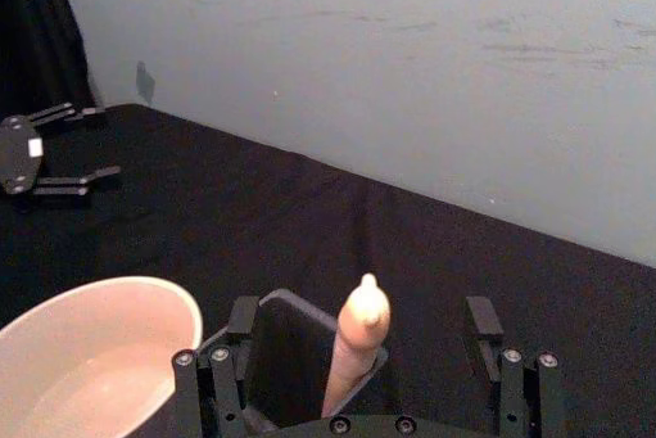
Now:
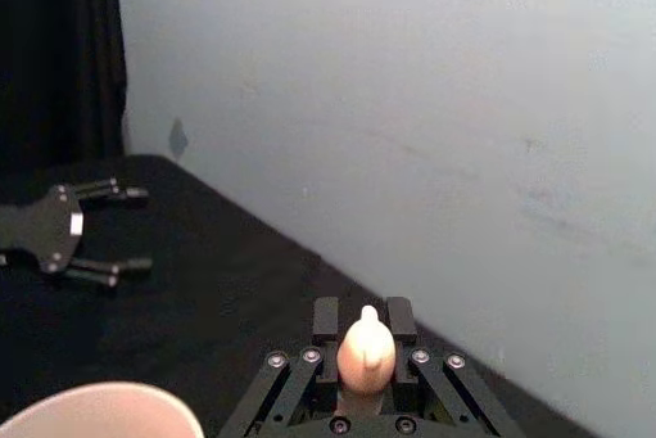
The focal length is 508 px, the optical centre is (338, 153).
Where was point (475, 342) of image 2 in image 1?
[465, 195]
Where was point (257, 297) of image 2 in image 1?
[246, 201]
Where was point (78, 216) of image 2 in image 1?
[36, 140]
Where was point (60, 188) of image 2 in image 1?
[13, 119]
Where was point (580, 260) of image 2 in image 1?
[548, 79]
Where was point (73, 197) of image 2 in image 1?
[28, 125]
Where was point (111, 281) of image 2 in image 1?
[81, 192]
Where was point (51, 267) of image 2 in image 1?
[17, 189]
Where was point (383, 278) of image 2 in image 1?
[367, 159]
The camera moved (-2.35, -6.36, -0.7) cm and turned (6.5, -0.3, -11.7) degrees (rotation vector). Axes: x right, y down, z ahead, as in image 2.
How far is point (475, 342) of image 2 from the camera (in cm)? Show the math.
In image 1: (465, 195)
Lens distortion: small
Without the rotation = (465, 195) rotated by (-6.5, 0.3, 11.7) degrees = (453, 279)
Parallax in y = 279 - 342 = -63 px
Pixels from centre = 279 - 153 = 126 px
Depth = (focal length × move down - pixels from centre × move ahead) / parallax = (508 × (-6.36) - 126 × (-0.7)) / (-63) = (-3230.88 - (-88.2)) / (-63) = -3142.68 / (-63) = 49.9 cm
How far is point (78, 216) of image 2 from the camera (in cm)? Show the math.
In image 1: (36, 140)
Lens distortion: small
Without the rotation = (36, 140) rotated by (-6.5, 0.3, 11.7) degrees = (44, 137)
Parallax in y = 137 - 216 = -79 px
Pixels from centre = 137 - 153 = -16 px
Depth = (focal length × move down - pixels from centre × move ahead) / parallax = (508 × (-6.36) - (-16) × (-0.7)) / (-79) = (-3230.88 - 11.2) / (-79) = -3242.08 / (-79) = 41.0 cm
